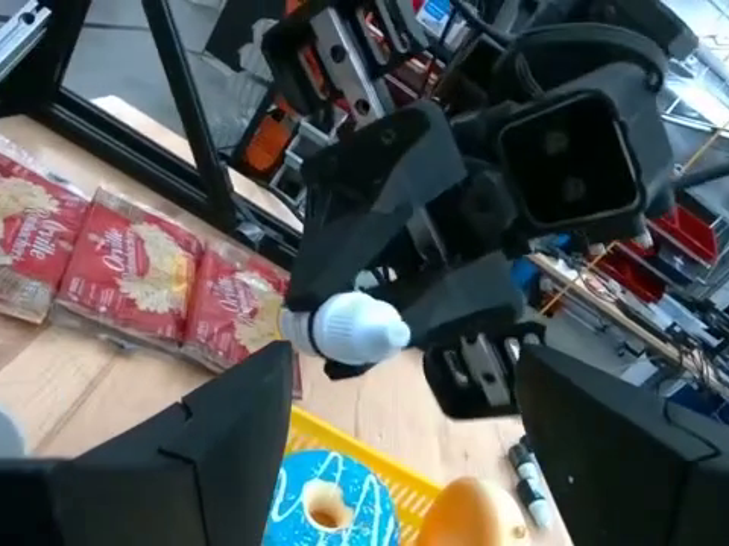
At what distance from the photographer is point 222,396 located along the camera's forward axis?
0.248 feet

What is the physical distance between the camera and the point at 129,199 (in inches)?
17.58

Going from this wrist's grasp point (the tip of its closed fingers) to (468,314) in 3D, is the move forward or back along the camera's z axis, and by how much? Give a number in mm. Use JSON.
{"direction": "forward", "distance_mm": 54}

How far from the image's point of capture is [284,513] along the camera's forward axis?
0.243 meters

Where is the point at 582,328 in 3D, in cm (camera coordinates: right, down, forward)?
(196.7, 50.1, 444.7)

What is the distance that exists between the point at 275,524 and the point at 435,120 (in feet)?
0.658

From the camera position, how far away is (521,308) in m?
0.171

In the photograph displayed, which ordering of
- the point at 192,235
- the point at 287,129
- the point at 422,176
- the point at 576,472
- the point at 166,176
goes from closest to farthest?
the point at 576,472 → the point at 422,176 → the point at 192,235 → the point at 166,176 → the point at 287,129

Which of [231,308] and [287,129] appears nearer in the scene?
[231,308]

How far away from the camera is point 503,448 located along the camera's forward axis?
52.8cm

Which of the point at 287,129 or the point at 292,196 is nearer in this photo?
the point at 292,196

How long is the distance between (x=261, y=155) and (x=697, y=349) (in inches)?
93.99

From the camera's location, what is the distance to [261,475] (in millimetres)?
83

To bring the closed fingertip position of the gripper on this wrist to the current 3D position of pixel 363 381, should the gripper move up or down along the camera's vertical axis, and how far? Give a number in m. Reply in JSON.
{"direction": "down", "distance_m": 0.086}

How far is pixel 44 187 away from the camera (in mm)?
393

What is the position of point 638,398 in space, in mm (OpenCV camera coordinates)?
(42, 19, 76)

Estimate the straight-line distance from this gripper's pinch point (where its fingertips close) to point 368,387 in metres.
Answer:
0.370

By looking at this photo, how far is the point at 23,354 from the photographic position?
0.934 ft

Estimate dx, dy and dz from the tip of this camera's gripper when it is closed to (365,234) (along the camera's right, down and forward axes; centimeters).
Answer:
(-0.8, -3.0, 2.5)

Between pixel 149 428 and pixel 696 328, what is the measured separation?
2998 millimetres

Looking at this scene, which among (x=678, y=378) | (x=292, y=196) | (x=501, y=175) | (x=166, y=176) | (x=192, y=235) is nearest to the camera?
(x=501, y=175)

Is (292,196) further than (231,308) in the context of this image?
Yes

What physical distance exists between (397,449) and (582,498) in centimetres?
36.0

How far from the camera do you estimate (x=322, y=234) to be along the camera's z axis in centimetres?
14.5

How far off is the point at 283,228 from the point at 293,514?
392mm

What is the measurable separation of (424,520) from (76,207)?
0.359 metres

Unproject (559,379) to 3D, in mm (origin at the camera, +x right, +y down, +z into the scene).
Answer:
(34, 19, 86)
